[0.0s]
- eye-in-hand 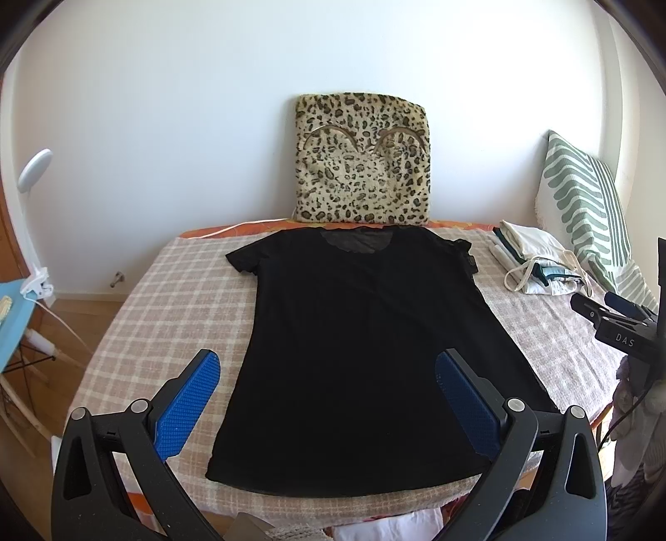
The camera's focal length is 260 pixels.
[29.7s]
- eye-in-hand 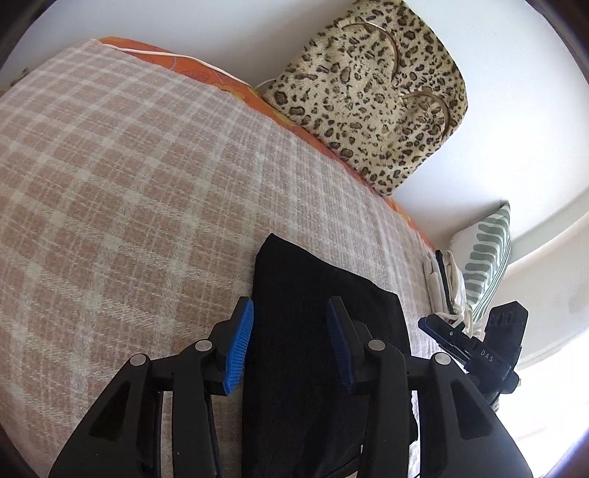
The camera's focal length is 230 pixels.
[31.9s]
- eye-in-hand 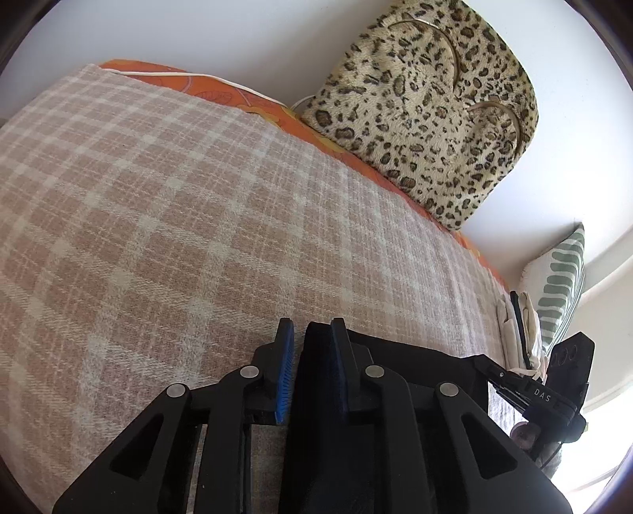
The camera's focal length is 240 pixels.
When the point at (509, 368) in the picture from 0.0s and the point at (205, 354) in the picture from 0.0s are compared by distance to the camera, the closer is the point at (205, 354) in the picture from 0.0s.
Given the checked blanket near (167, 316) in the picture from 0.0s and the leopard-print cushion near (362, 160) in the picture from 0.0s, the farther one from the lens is the leopard-print cushion.
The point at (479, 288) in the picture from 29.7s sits 653 mm from the camera.
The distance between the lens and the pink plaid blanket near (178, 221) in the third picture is 133 mm.
